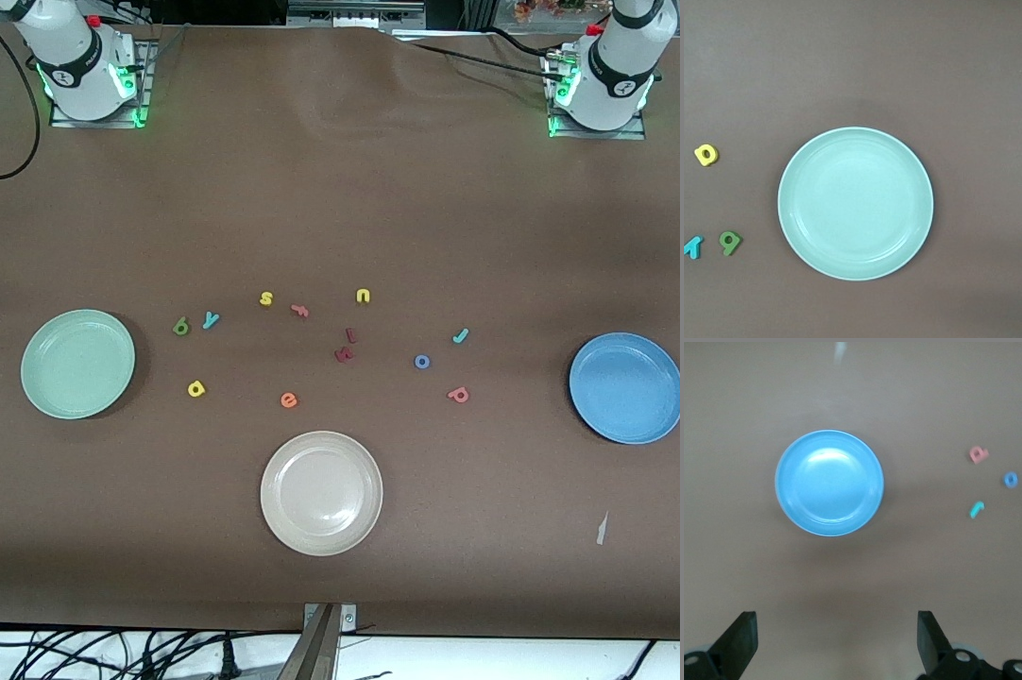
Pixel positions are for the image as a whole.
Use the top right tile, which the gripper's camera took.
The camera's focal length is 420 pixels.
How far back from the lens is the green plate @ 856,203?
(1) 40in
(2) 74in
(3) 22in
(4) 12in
(3)
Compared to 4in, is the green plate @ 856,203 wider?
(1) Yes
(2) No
(1)
